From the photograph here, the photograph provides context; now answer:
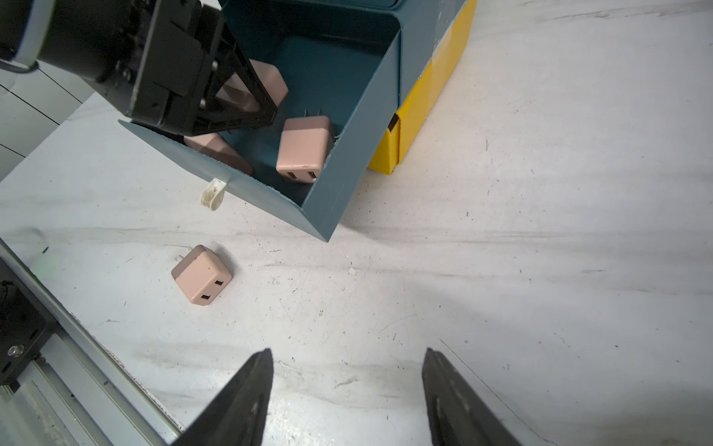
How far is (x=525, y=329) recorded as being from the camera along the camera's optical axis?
0.674 feet

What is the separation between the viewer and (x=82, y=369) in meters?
0.260

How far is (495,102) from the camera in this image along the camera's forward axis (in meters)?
0.306

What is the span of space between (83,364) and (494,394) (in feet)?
1.309

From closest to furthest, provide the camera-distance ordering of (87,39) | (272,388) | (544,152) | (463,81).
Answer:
1. (87,39)
2. (272,388)
3. (544,152)
4. (463,81)

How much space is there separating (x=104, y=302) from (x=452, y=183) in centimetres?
41.6

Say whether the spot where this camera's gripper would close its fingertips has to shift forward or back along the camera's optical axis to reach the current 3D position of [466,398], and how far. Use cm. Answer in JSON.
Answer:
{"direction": "back", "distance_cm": 2.6}

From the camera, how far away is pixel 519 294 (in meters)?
0.216

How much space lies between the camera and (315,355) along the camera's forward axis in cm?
22.5

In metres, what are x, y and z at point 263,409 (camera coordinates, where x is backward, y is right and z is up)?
(-0.086, -0.029, -0.060)

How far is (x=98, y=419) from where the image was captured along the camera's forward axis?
9.34 inches

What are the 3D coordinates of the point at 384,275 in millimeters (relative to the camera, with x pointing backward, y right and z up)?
(-244, 35, -47)

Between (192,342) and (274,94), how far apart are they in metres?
0.235

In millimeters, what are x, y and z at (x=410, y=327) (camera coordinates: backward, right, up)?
(-221, 54, -86)

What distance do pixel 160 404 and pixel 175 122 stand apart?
24.6 centimetres

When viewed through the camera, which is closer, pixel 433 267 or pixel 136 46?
pixel 136 46

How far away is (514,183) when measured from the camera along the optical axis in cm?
25.8

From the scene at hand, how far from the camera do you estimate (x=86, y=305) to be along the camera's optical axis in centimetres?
29.2

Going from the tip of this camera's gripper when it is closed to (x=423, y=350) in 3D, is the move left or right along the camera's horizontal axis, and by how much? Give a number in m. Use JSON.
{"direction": "right", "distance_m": 0.063}

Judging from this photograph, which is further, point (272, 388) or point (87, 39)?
point (272, 388)

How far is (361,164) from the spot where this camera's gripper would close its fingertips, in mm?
135

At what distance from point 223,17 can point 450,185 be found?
233mm

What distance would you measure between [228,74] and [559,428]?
31.5 centimetres

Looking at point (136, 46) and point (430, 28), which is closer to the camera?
point (136, 46)

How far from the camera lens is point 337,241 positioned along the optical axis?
0.267 m

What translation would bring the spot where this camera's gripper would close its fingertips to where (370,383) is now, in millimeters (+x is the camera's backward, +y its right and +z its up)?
(-114, 17, -75)

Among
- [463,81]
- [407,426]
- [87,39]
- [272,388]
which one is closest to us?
[87,39]
